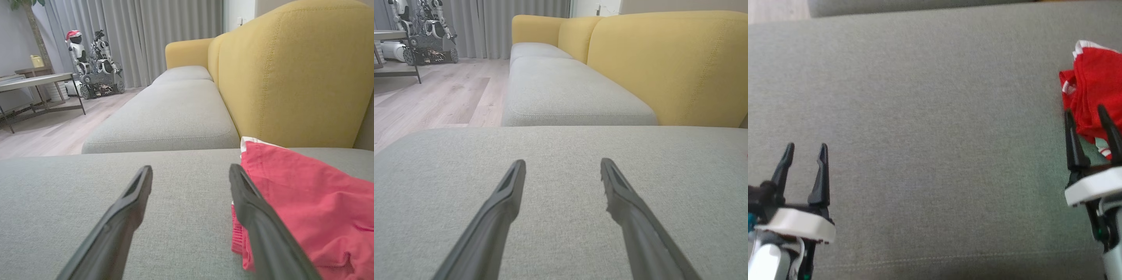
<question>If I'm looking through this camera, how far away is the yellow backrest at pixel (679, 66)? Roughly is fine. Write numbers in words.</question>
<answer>Sixty-six centimetres.</answer>
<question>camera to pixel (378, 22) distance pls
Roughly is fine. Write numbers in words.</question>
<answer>Two hundred seventy-nine centimetres.</answer>
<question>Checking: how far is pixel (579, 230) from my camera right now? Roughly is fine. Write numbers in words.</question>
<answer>Twenty-one centimetres.</answer>
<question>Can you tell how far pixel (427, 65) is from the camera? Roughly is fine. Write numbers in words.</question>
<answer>Two hundred sixty-one centimetres.</answer>
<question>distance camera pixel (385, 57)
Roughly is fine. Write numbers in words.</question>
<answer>Two hundred sixty-six centimetres.</answer>
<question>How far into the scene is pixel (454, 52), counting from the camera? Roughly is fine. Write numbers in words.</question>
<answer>Two hundred eighty-seven centimetres.</answer>
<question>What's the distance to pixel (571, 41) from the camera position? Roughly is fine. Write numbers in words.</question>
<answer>One hundred ninety-five centimetres.</answer>
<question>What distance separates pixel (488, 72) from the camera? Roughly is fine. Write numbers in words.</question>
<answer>Two hundred fifty-one centimetres.</answer>
